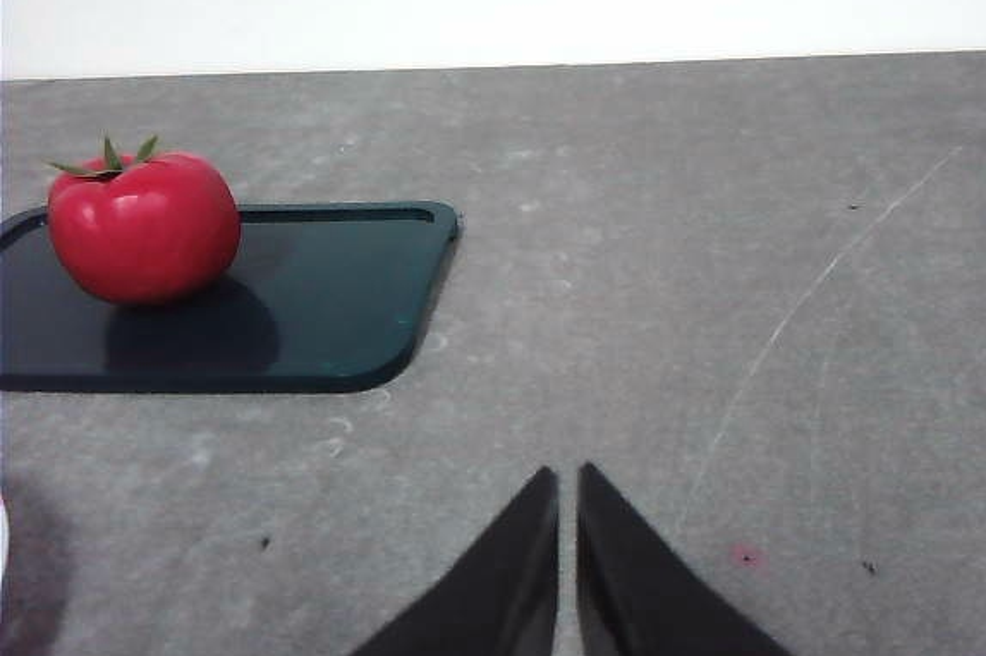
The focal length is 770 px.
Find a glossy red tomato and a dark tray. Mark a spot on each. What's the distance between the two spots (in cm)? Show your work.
Glossy red tomato: at (146, 230), depth: about 34.1 cm
Dark tray: at (318, 308), depth: about 37.0 cm
Offset across the image: about 7.4 cm
Depth offset = 37.0 - 34.1 = 2.9 cm
Total distance = sqrt(offset across the image^2 + depth offset^2) = sqrt(7.4^2 + 2.9^2) = 7.9 cm
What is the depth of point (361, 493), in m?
0.276
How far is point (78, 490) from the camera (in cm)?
28.3
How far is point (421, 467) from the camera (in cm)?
28.5
